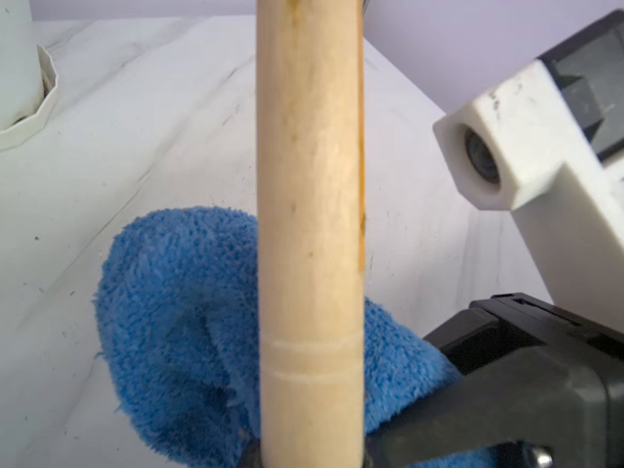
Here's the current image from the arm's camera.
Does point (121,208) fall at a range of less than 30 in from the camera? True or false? true
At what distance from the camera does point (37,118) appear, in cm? 30.0 cm
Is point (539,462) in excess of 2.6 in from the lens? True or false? true
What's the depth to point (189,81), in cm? 41.6 cm
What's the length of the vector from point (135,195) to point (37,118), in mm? 94 mm
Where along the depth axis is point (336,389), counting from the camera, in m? 0.073 m
